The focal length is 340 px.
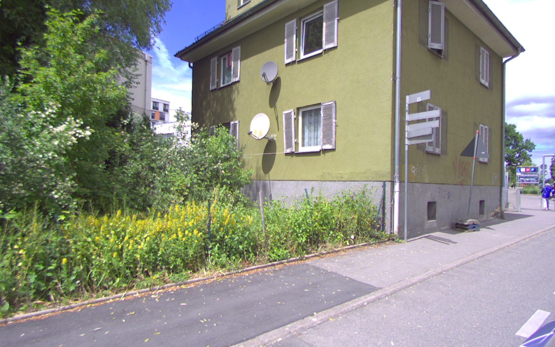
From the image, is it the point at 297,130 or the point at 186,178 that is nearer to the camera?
the point at 186,178

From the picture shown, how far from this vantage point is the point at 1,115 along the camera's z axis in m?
4.55

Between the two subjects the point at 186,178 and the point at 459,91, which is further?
the point at 459,91

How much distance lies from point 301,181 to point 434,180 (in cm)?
373

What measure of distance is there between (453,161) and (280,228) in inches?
277

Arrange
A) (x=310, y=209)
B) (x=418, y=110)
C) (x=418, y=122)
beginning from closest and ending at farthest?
(x=310, y=209), (x=418, y=122), (x=418, y=110)

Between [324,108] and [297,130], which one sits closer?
[324,108]

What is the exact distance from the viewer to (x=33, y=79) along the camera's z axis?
4597mm

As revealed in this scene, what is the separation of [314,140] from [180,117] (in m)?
4.16

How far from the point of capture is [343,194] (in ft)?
29.7

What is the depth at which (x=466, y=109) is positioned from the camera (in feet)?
38.1

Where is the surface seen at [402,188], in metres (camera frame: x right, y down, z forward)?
(3.11, 0.35, 8.70)

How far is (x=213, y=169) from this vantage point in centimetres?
827

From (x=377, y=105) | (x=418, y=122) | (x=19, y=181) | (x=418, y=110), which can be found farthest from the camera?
(x=418, y=110)

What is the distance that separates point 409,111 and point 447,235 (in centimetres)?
351

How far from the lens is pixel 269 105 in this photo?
1153cm

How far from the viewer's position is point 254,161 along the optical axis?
12.0 metres

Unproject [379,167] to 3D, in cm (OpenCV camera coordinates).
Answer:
(250, -13, 859)

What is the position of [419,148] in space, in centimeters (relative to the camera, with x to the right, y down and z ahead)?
(377, -64, 933)

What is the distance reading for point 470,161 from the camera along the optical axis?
11921 millimetres

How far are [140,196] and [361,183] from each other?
17.7 ft

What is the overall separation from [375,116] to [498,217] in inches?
342

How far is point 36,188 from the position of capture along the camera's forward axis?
4.37 meters
